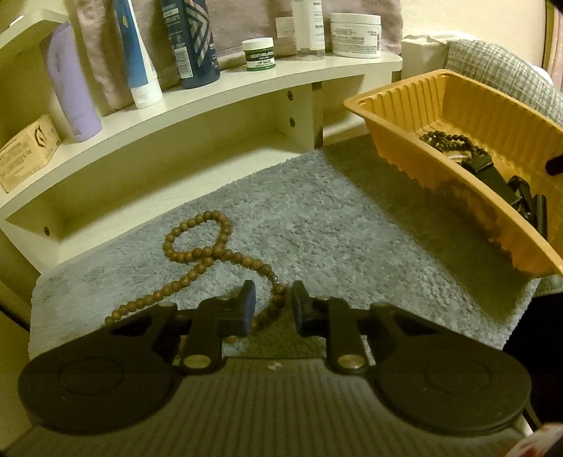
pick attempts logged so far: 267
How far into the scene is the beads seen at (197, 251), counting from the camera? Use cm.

About 19.1 cm.

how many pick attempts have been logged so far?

267 pick attempts

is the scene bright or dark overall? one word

bright

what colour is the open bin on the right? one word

yellow

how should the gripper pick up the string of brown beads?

gently pinch it, lift slowly

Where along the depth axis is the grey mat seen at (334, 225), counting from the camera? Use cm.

About 19.9 cm.

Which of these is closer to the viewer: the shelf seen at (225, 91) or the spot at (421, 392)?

The spot at (421, 392).

